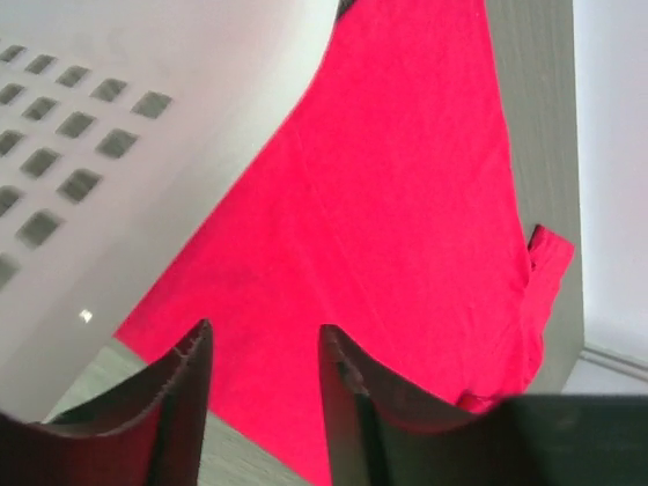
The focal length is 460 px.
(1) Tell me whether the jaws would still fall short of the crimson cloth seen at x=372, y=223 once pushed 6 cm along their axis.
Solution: Yes
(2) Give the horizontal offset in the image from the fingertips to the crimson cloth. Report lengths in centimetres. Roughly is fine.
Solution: Right 6 cm
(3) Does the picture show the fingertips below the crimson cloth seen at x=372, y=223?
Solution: Yes
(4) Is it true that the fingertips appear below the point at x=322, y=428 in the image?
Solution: No
